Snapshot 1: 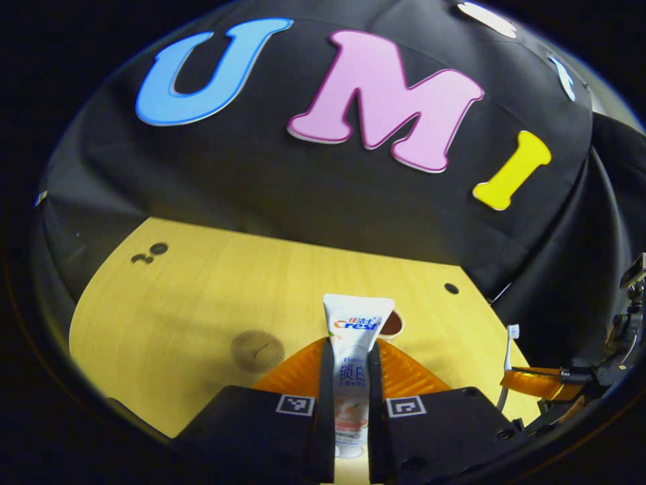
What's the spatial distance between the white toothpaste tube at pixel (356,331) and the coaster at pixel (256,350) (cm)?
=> 27.0 cm.
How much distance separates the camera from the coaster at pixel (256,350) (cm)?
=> 30.9 cm.
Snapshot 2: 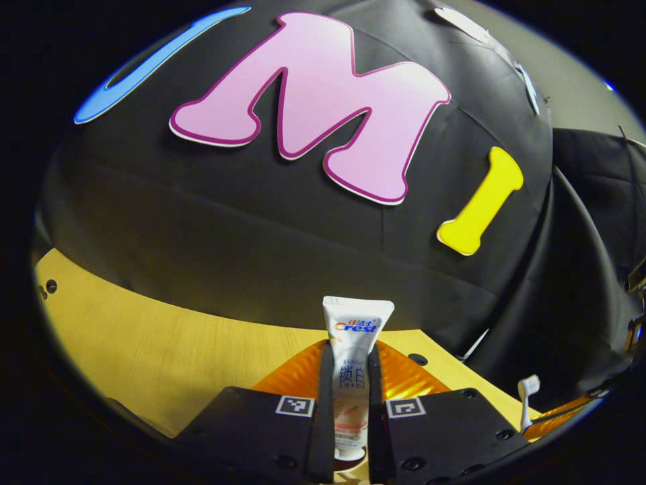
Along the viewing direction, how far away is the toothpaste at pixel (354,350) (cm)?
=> 11.8 cm.
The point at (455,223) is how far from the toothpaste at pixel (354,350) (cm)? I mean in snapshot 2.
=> 38.5 cm.
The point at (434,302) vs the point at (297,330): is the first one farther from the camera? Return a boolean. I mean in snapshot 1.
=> True
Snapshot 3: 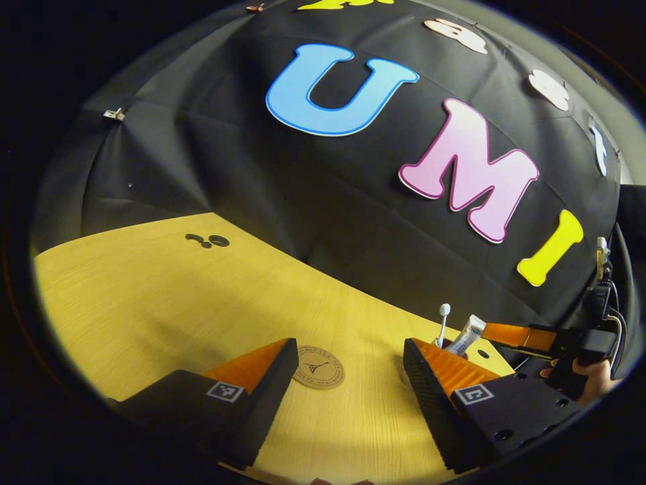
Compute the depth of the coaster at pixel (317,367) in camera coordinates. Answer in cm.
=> 25.7 cm.
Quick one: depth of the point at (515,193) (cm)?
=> 38.6 cm.
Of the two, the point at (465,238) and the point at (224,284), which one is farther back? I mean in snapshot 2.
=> The point at (465,238).
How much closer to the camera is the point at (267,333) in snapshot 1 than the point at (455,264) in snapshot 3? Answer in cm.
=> 15.4 cm.
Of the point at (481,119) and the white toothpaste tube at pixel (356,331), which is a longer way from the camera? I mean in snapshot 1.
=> The point at (481,119).
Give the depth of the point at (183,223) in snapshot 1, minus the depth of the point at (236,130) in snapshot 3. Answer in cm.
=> 8.3 cm.
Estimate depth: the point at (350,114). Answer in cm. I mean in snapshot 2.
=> 24.4 cm.
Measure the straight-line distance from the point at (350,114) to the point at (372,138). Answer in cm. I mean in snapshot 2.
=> 5.1 cm.
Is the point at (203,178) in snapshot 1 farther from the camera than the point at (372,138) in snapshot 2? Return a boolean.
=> True
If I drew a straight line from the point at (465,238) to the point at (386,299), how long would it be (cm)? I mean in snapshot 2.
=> 23.8 cm.
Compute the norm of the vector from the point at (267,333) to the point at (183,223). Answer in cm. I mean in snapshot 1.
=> 44.5 cm.
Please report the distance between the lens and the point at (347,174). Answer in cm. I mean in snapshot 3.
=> 46.9 cm.
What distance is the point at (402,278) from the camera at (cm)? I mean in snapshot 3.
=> 54.9 cm.
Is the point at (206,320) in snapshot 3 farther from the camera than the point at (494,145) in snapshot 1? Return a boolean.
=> False
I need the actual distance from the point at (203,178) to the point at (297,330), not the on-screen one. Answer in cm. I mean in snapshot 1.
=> 42.3 cm.
